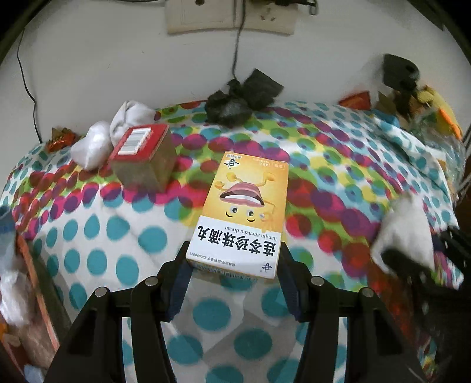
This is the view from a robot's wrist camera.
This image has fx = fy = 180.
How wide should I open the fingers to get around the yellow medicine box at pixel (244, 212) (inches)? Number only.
1.9
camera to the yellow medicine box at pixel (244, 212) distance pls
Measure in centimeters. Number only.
10.5
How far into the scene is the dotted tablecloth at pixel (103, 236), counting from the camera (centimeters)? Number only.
12.5
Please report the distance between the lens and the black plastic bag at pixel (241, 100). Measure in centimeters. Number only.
19.1
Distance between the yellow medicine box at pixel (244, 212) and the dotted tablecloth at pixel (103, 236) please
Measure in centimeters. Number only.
12.4
